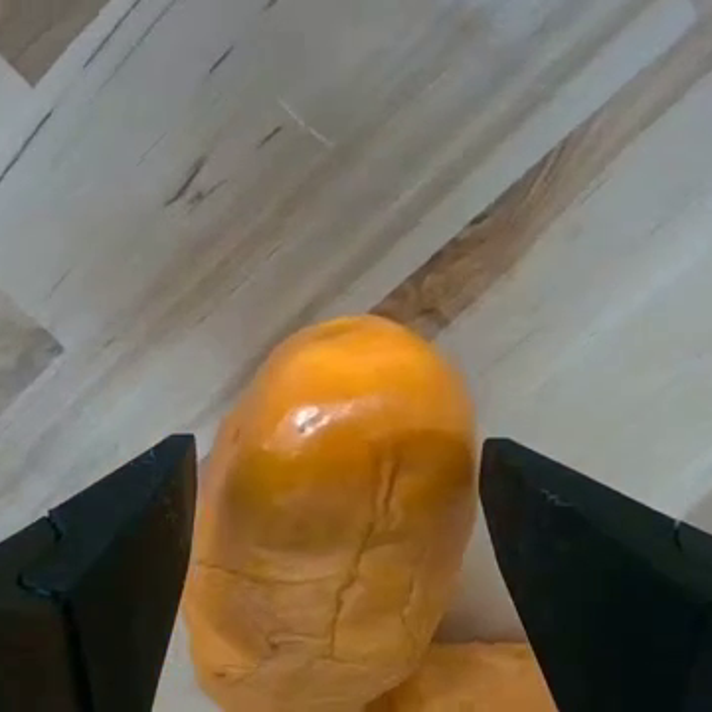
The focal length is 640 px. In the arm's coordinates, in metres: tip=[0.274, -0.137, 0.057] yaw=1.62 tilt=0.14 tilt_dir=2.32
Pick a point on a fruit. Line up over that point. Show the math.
Fruit: at (337, 497)
Going straight down, the gripper lands at: (334, 468)
Error right in the picture ≈ 0.001 m
Error up in the picture ≈ -0.005 m
Picture right, in the arm's axes = (cos(yaw), sin(yaw)) = (cos(1.62), sin(1.62)) = (-0.049, 0.999)
Picture up, in the arm's axes = (-sin(yaw), cos(yaw)) = (-0.999, -0.049)
Move = error right × picture right + error up × picture up = 0.001 × (-0.049, 0.999) + (-0.005) × (-0.999, -0.049) = (0.005, 0.001) m
New position = tip + move = (0.274, -0.137) + (0.005, 0.001) = (0.279, -0.136) m
Distance to move = √(0.005² + 0.001²) = 0.005 m
Lined up to begin with (within 0.02 m)? 0.005 < 0.02, so yes
